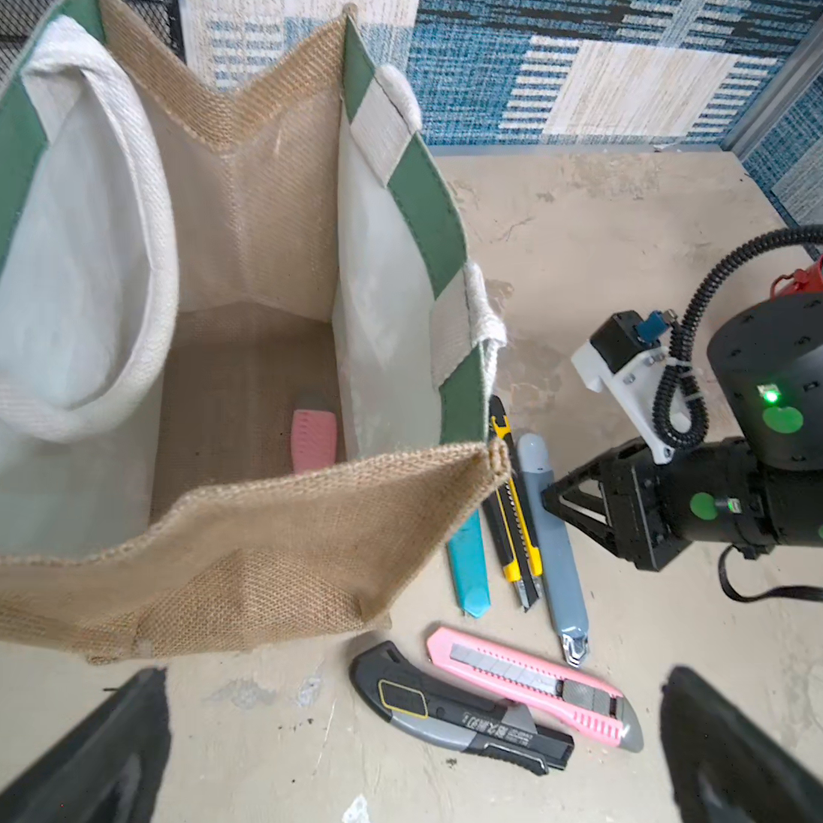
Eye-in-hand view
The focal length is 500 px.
| fingertip approach offset of the pink-grip knife | 17.1 centimetres |
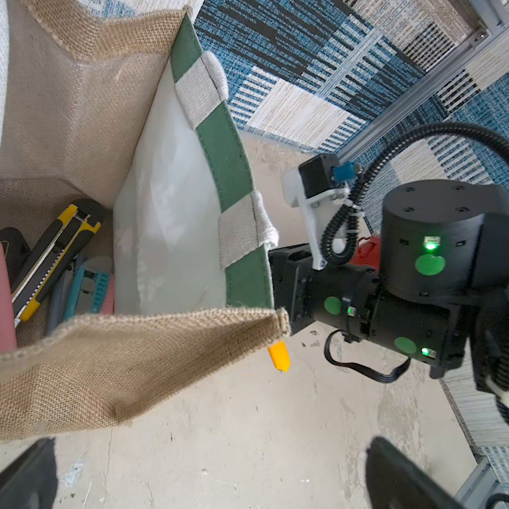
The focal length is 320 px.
| fingertip approach offset of the yellow-and-black cutter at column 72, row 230 | 25.8 centimetres |
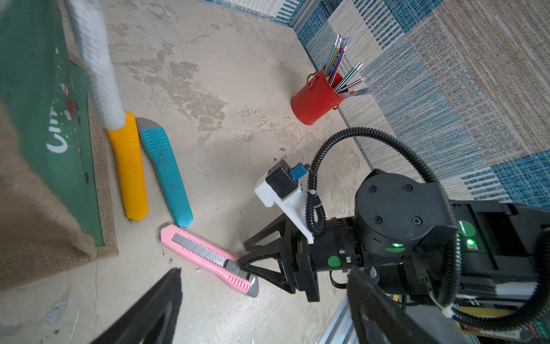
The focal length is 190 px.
| fingertip approach offset of the blue knife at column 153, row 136 | 20.3 centimetres |
